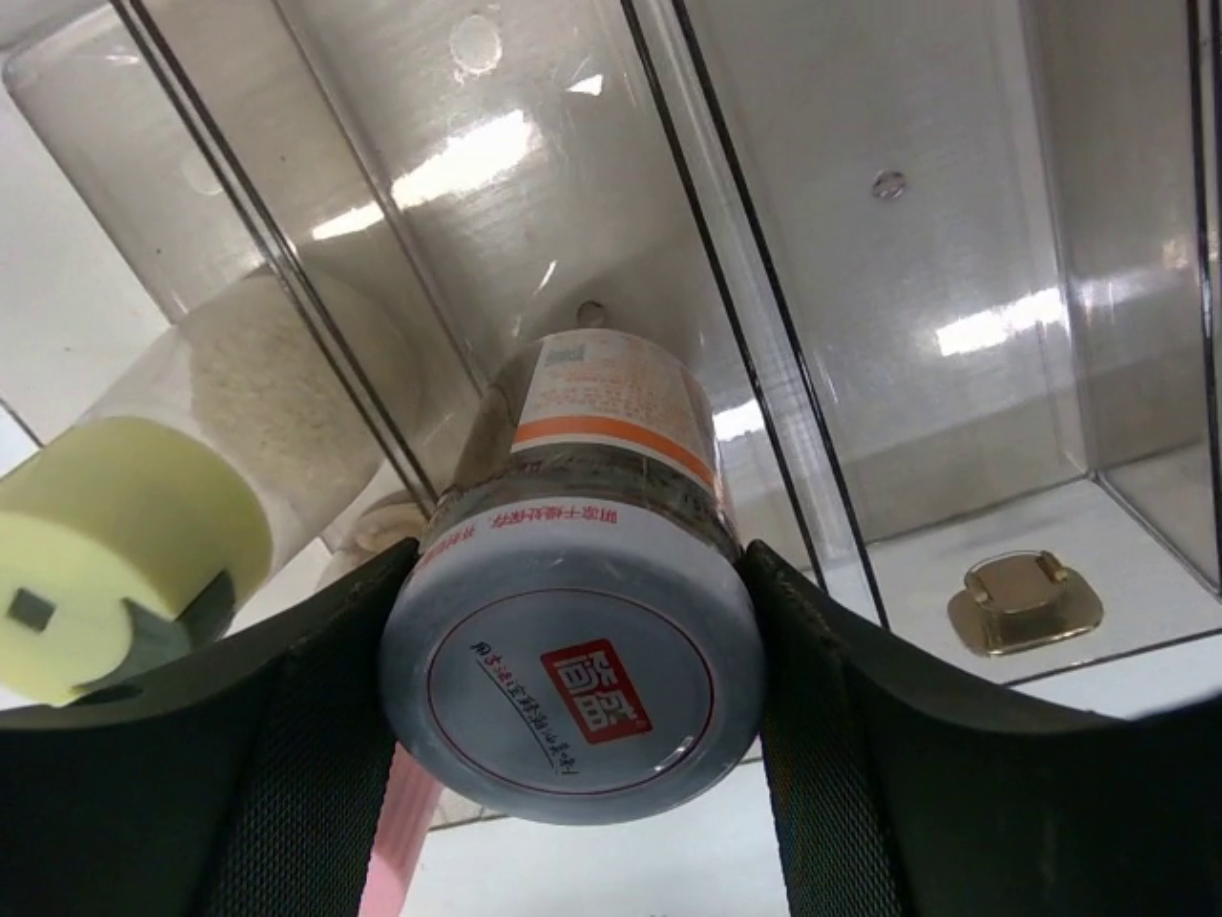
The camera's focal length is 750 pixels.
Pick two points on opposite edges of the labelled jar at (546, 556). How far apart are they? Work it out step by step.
Actual size ≈ 9.7 cm
Edge pixels: (506, 368), (604, 822)
Size in the image = √((604 − 506)² + (822 − 368)²) = 464 px
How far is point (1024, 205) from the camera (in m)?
0.189
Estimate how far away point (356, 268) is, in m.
0.205
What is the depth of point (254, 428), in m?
0.154
